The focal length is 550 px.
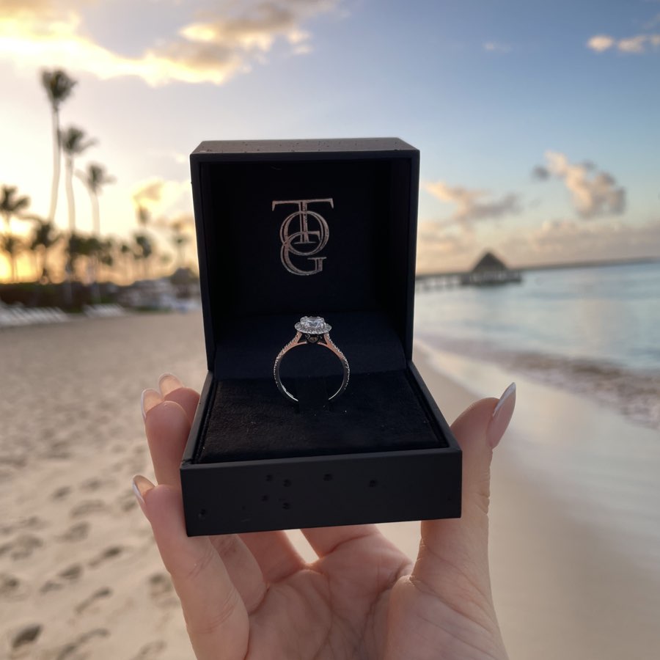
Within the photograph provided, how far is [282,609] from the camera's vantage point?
1.49 metres

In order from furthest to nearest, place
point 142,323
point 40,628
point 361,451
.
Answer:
point 142,323
point 40,628
point 361,451

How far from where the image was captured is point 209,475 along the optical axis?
4.01ft

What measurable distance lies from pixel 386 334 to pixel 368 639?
90 centimetres

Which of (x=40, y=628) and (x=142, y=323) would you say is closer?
(x=40, y=628)

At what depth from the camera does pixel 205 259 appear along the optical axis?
5.48 feet

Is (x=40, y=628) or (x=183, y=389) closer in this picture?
(x=183, y=389)

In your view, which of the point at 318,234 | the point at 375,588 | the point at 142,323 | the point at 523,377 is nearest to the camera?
the point at 375,588

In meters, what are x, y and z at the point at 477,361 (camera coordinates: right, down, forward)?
(2.14, 0.46, 7.94)

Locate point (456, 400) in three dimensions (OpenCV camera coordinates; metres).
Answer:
(1.28, 0.71, 5.54)

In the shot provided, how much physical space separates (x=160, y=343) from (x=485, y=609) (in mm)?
11248

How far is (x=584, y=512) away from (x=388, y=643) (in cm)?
214

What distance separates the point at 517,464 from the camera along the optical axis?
3.69 m

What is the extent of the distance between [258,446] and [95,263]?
42.1 metres

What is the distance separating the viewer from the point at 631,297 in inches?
610

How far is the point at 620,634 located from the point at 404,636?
1.39 meters

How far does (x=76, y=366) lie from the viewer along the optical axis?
8.56 meters

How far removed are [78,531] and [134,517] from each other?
0.30m

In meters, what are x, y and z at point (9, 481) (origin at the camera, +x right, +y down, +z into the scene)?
(-2.17, 1.03, 3.71)

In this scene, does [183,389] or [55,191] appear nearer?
[183,389]

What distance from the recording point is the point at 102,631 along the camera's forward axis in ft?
7.44

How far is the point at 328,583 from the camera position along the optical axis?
1612mm

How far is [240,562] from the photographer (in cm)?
151
